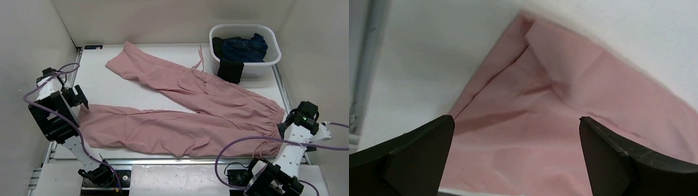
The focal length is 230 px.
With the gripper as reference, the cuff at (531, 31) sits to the right.
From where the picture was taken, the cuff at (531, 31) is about 6.0 in away.
